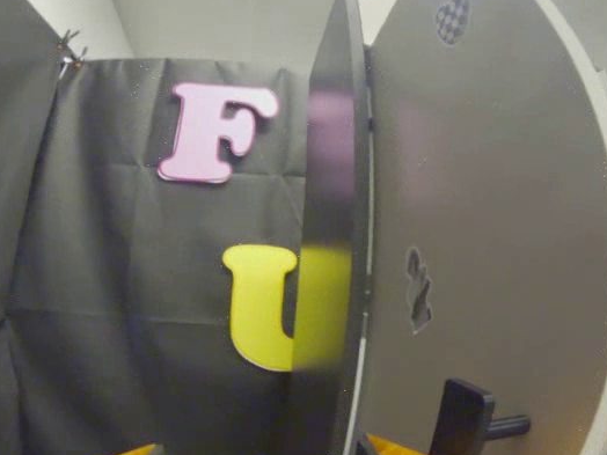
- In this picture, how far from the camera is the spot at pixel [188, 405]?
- The spot at pixel [188, 405] appears at a camera distance of 755 mm.
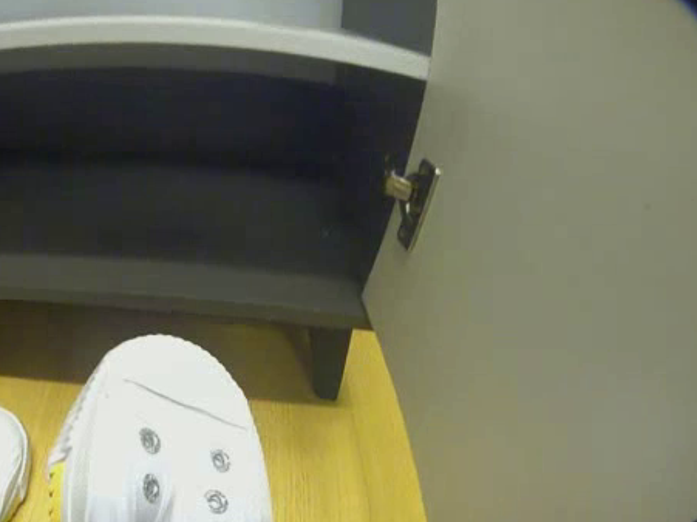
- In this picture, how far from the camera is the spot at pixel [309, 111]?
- The spot at pixel [309, 111] appears at a camera distance of 503 mm.
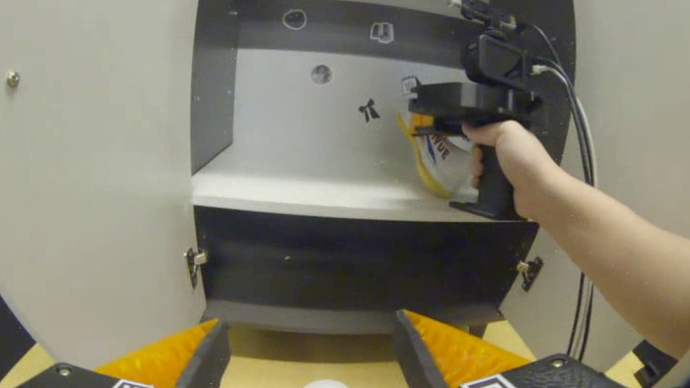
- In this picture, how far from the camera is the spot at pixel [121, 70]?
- The spot at pixel [121, 70] appears at a camera distance of 166 mm.
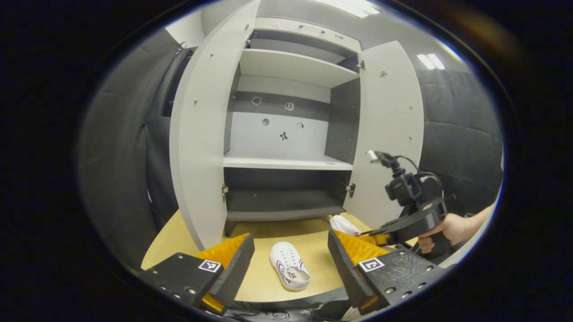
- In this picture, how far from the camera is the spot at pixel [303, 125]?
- The spot at pixel [303, 125] appears at a camera distance of 635 mm.
